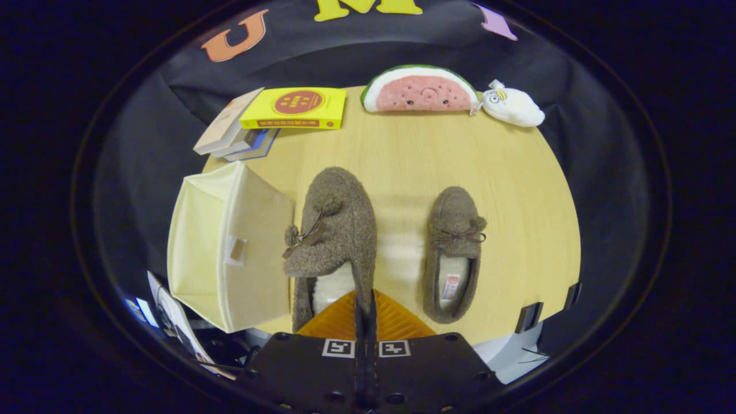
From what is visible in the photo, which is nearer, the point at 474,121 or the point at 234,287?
the point at 234,287

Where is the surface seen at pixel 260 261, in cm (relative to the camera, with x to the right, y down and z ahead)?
(-17.1, 8.9, 23.2)

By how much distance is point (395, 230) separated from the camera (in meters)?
0.32

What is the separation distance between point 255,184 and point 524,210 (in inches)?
19.78

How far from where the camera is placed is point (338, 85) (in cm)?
54.6

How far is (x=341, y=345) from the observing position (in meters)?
0.06

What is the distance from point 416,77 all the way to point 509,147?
30.5cm

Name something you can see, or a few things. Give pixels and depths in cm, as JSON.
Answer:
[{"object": "worktop", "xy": [403, 156], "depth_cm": 37.2}]

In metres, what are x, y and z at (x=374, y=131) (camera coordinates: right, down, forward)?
(0.003, -0.215, 0.404)

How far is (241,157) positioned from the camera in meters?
0.40

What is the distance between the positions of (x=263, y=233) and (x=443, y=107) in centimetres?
50.0

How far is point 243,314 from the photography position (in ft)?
0.54

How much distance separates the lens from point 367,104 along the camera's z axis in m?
0.39

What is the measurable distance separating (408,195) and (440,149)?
0.503ft

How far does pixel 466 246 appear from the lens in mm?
214

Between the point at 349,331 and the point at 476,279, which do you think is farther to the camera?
the point at 476,279

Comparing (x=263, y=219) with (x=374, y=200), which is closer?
(x=263, y=219)

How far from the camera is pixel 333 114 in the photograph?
1.252 ft
